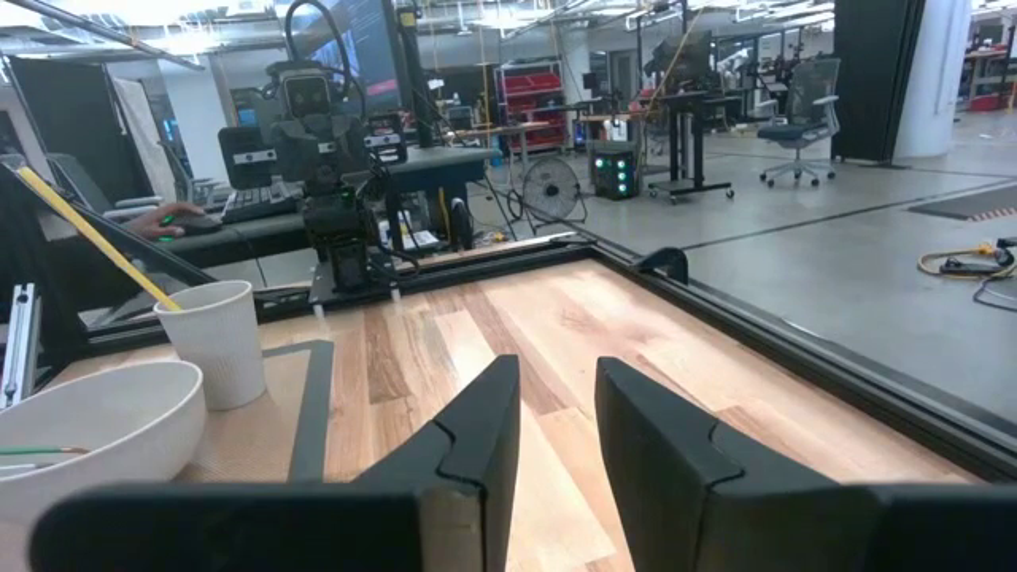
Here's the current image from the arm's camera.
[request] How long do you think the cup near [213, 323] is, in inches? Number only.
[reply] 4.9
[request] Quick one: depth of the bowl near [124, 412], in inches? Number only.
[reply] 17.1
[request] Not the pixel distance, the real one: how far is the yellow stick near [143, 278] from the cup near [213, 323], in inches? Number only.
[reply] 2.6
